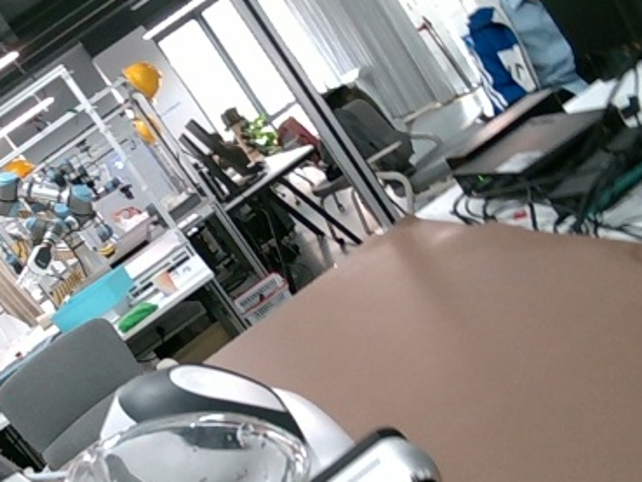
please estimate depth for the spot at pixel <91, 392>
roughly 204.5 cm
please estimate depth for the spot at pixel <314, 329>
roughly 110.5 cm
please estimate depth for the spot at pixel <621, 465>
roughly 48.7 cm
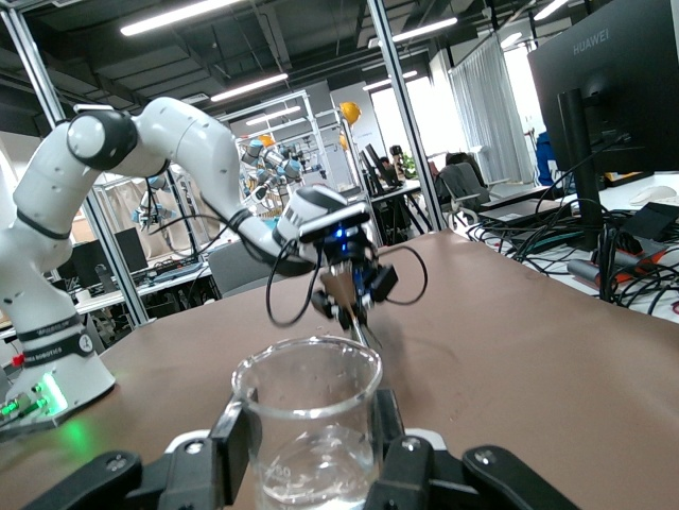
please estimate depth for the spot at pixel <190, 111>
roughly 78.7 cm
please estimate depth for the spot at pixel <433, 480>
roughly 10.5 cm
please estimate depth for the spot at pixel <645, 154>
roughly 76.0 cm
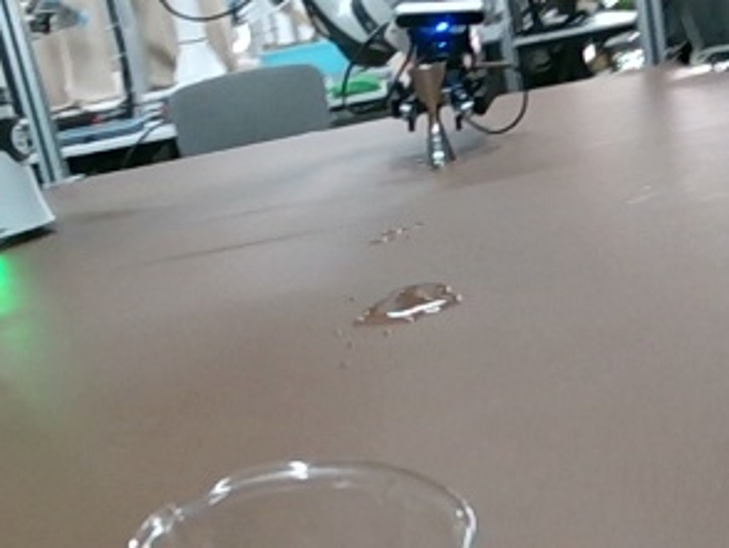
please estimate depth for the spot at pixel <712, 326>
roughly 47.9 cm
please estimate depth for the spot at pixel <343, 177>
roughly 121.3 cm
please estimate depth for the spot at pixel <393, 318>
roughly 60.3 cm
